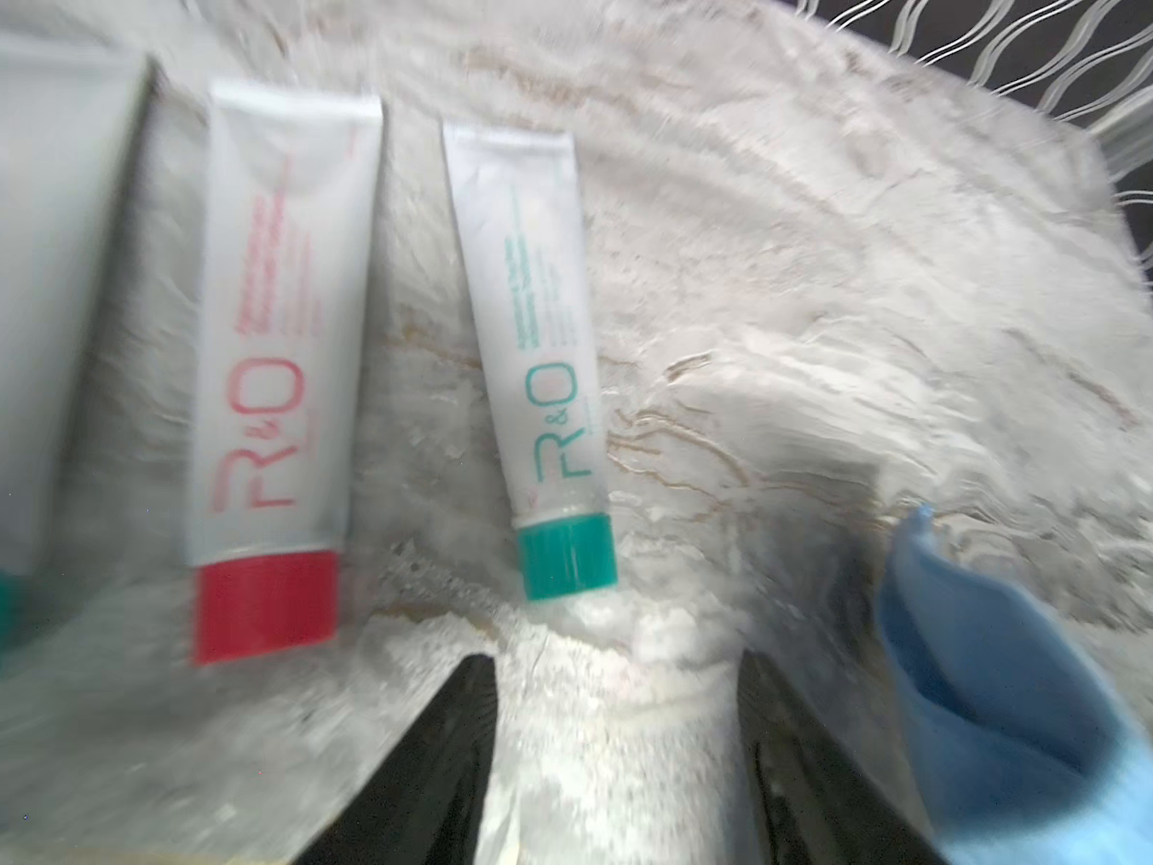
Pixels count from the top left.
(1) Guess the length of the teal tube at (530, 336). I need it in cm. Round it.
Solution: 16
(2) how wide would u say the teal tube at (530, 336) is
I need it in cm. Round it.
Solution: 4
(3) please estimate depth for the red tube at (277, 359)
I need it in cm. Round it.
Solution: 12
